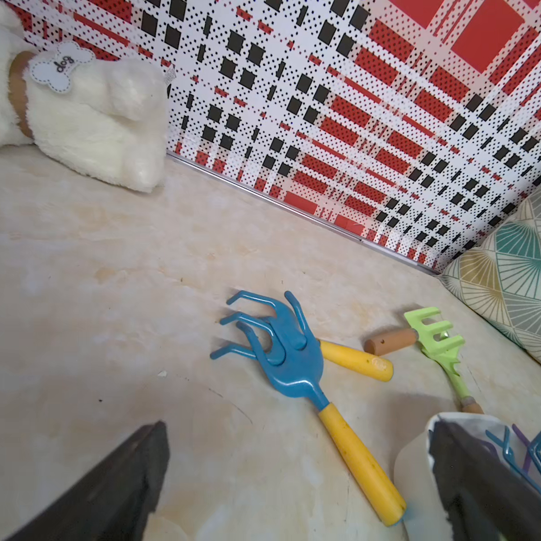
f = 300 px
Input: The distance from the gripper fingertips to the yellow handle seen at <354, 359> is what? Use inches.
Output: 10.5
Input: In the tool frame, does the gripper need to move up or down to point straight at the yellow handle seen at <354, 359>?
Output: down
